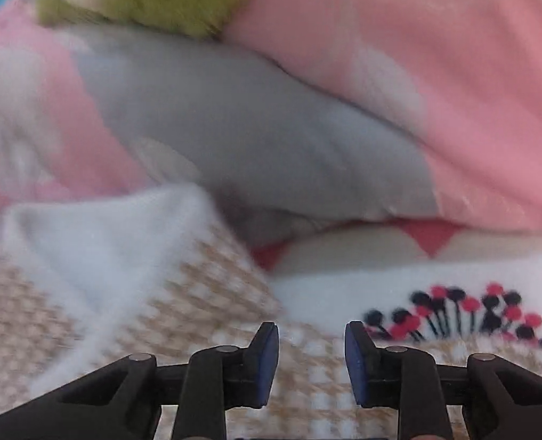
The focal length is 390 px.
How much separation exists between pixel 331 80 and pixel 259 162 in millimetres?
57

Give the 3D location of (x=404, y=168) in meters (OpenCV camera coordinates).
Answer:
(0.067, -0.026, 0.194)

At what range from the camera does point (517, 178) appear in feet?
0.58

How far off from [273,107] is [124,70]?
0.08m

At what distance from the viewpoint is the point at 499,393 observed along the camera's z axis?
0.06 meters

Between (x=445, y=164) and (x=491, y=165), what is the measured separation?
0.95 inches

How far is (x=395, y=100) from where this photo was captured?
16.7cm

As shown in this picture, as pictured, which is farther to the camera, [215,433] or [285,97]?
[285,97]

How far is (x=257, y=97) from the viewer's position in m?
0.18

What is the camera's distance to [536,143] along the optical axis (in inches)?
6.51

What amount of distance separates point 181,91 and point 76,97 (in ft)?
0.20

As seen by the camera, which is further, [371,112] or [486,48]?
[371,112]

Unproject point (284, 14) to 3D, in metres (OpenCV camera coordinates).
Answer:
(0.004, -0.088, 0.156)

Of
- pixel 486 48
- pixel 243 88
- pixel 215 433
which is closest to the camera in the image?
pixel 215 433

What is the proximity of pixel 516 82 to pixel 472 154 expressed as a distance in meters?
0.04

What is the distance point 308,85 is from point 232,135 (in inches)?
1.76

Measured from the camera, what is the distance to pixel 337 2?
15.0 cm

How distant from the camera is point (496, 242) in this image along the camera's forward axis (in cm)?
22.1

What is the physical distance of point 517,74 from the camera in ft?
0.48

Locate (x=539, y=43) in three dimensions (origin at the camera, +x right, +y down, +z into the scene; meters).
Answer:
(0.115, -0.080, 0.135)

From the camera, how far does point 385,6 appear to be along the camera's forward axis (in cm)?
14.5

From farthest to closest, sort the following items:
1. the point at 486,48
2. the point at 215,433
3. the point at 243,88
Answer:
the point at 243,88 > the point at 486,48 > the point at 215,433

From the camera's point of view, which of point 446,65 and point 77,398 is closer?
point 77,398
